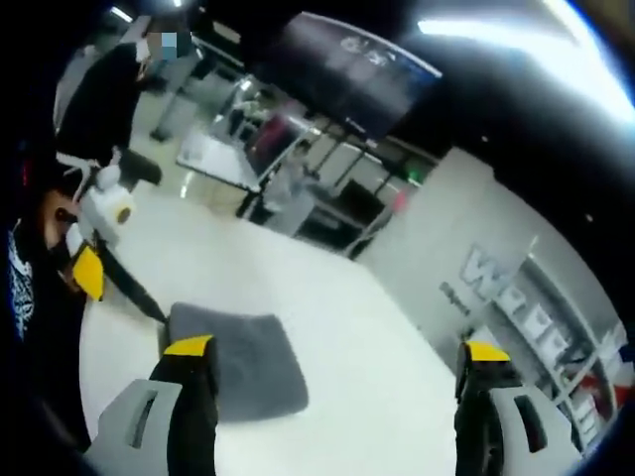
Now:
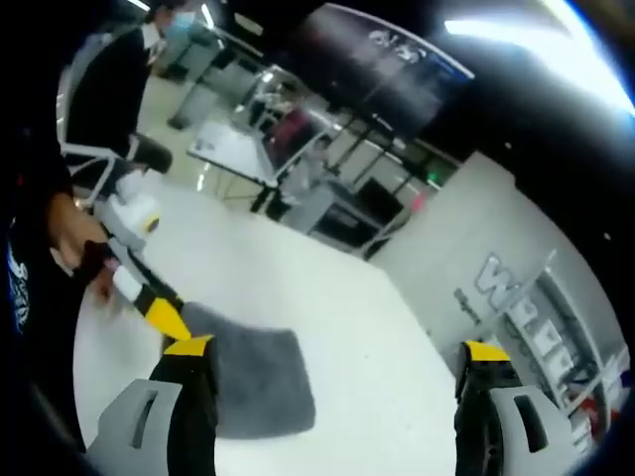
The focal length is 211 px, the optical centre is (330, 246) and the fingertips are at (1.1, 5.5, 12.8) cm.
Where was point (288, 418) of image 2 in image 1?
[282, 400]
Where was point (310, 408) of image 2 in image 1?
[302, 387]
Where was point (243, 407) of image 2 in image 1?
[239, 389]
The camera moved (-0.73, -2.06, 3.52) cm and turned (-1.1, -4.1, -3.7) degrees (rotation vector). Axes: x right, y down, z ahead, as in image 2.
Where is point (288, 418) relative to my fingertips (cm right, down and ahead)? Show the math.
Same point in image 1: (282, 400)
Lens distortion: too large to triangulate
Estimated depth ≈ 20.9 cm
Right of the camera ≈ -5.7 cm
Down from the camera ≈ 23.2 cm
Offset = (right, down, depth) − fingertips = (-5.7, 23.2, 20.9) − (1.1, 5.5, 12.8) = (-6.8, 17.7, 8.1) cm
If I closed now, would that point be between the fingertips? no
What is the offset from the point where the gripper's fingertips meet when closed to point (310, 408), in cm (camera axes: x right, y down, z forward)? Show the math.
Same point in image 1: (302, 387)
Lens distortion: too large to triangulate
Estimated depth ≈ 23.5 cm
Right of the camera ≈ -2.9 cm
Down from the camera ≈ 23.1 cm
Offset = (right, down, depth) − fingertips = (-2.9, 23.1, 23.5) − (1.1, 5.5, 12.8) = (-4.0, 17.6, 10.7) cm
If I closed now, would that point be between the fingertips? no
